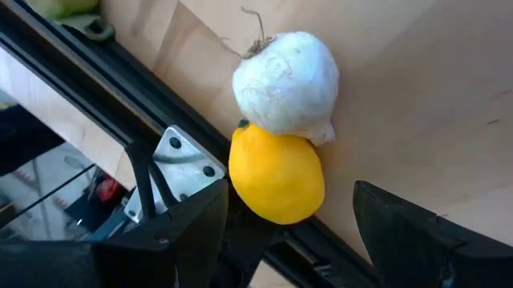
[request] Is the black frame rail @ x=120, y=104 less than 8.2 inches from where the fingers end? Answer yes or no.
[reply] Yes.
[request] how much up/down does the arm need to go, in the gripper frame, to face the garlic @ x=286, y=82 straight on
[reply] About 1.8 inches up.
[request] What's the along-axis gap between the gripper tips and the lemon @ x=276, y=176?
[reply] Approximately 0.7 inches.
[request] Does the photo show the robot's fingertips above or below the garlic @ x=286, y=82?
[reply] In the photo, the robot's fingertips are below the garlic @ x=286, y=82.
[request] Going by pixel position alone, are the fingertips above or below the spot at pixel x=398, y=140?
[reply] The fingertips appear below the spot at pixel x=398, y=140 in the image.
